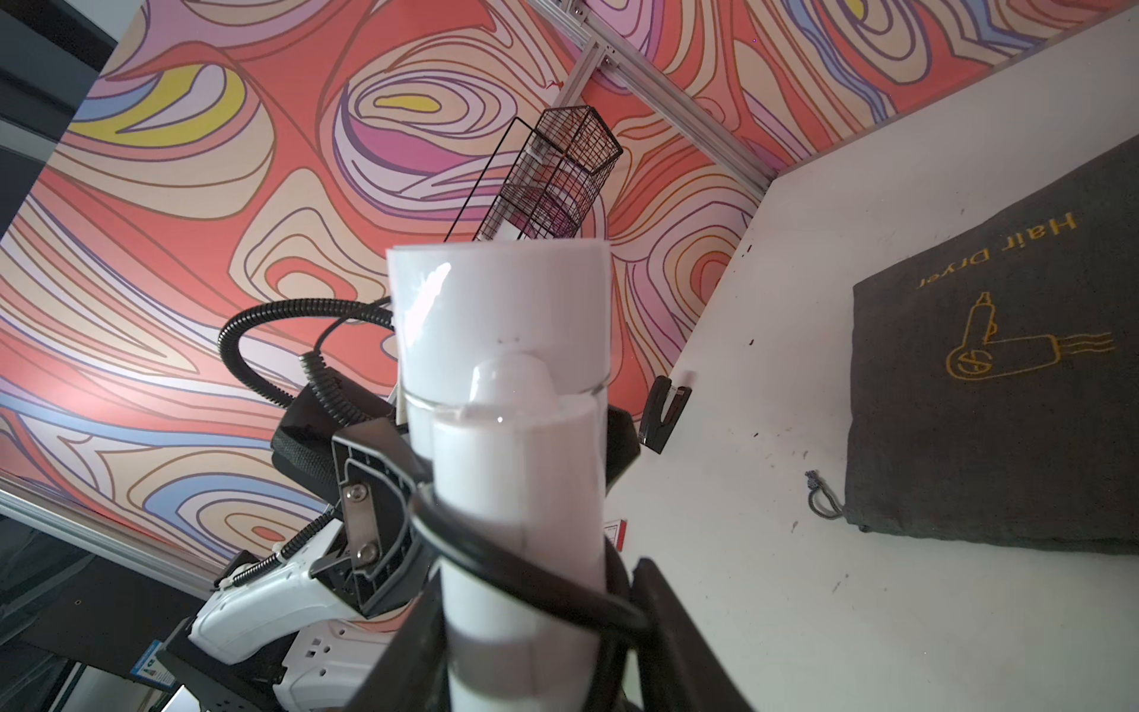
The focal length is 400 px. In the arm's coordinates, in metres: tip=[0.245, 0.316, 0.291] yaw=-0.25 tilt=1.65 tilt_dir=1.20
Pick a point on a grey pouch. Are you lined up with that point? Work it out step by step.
Grey pouch: pixel (986, 369)
Going straight down, the gripper lands: below the picture
Gap right in the picture: about 0.164 m
Gap up in the picture: about 0.191 m
Picture right, in the arm's axes = (cos(yaw), sin(yaw)) = (cos(-0.25), sin(-0.25)) = (0.969, -0.247)
Picture up, in the arm's axes = (-sin(yaw), cos(yaw)) = (0.247, 0.969)
Move = gap right * picture right + gap up * picture up = 0.164 * (0.969, -0.247) + 0.191 * (0.247, 0.969) = (0.206, 0.145) m
Goal = tip + move = (0.245, 0.316) + (0.206, 0.145) = (0.451, 0.461) m
Distance to move = sqrt(0.206^2 + 0.145^2) = 0.252 m
Lined up (within 0.02 m)? 0.252 >= 0.02, so no
